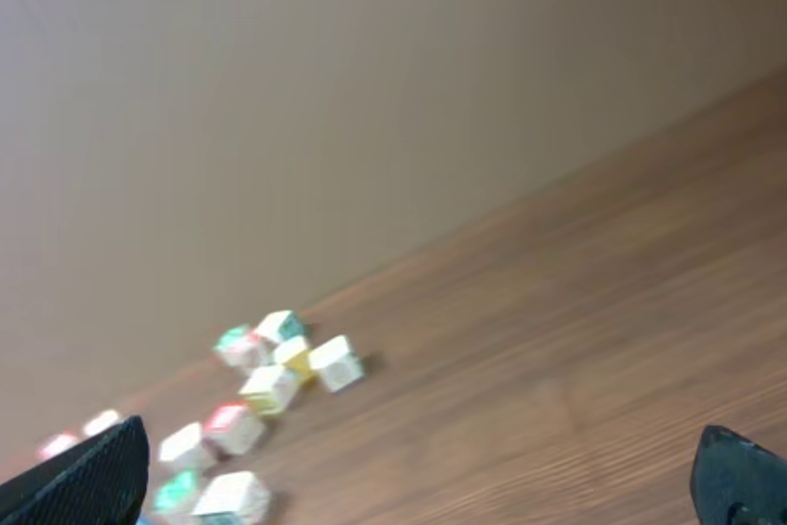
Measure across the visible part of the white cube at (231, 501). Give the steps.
True size: about 4.5 cm
Edges: (208, 486), (263, 523)
Apparent size = sqrt((263 - 208)^2 + (523 - 486)^2) = 66 px
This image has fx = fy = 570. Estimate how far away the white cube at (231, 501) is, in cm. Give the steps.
Depth = focal length * true size / apparent size = 570 * 4.5 / 66 = 38.9 cm
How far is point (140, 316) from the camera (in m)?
0.645
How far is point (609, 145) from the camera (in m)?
0.615
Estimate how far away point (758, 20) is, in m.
0.577
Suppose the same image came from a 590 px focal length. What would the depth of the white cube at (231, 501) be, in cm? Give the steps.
Depth = focal length * true size / apparent size = 590 * 4.5 / 66 = 40.2 cm
